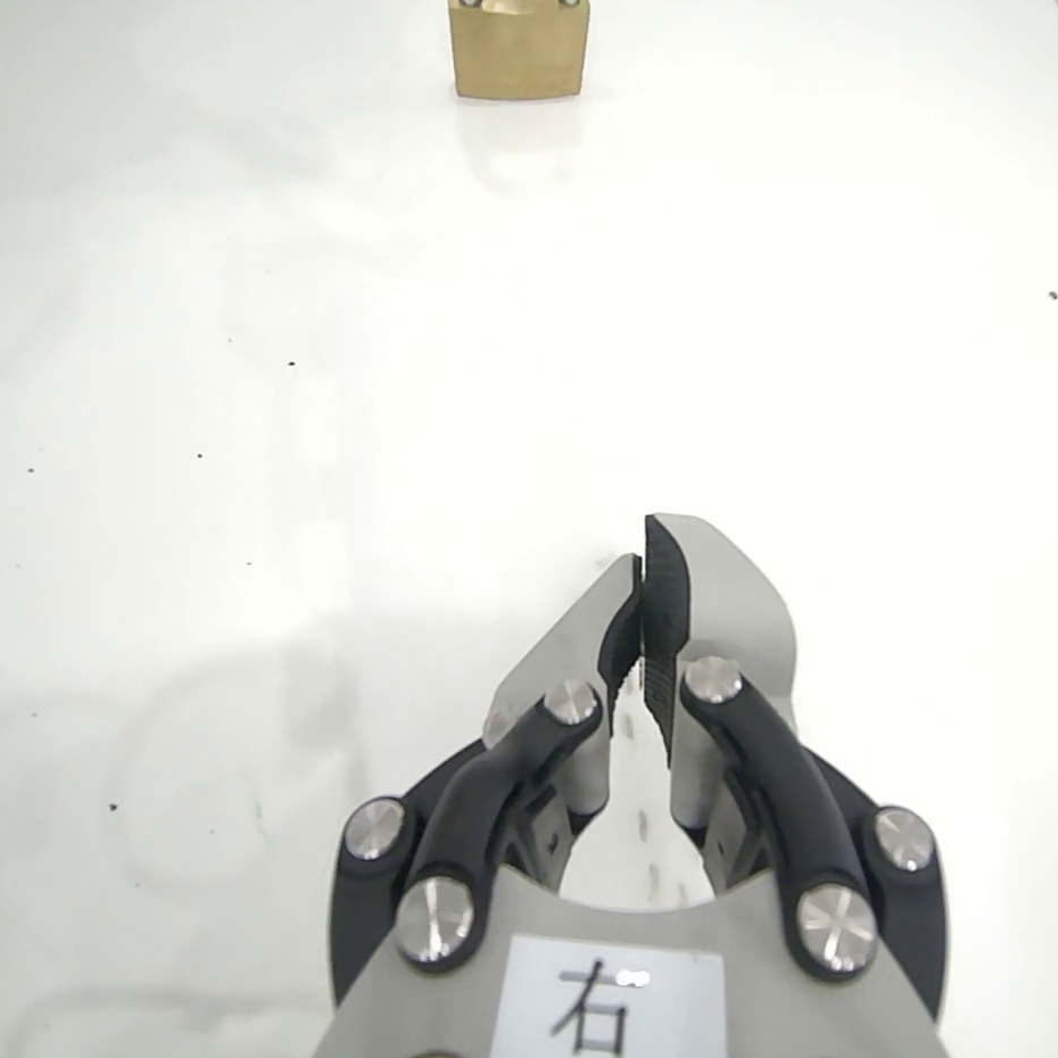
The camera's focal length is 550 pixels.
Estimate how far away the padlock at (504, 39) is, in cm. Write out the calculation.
True size ≈ 4.4 cm
Endpoints: (452, 39), (586, 39)
Size in the image = 586 − 452 = 134 px
Depth = focal length × true size / size in the image = 550 × 4.4 / 134 = 18.1 cm
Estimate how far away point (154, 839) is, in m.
0.142
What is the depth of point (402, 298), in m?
0.173
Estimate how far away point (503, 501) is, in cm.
16.9
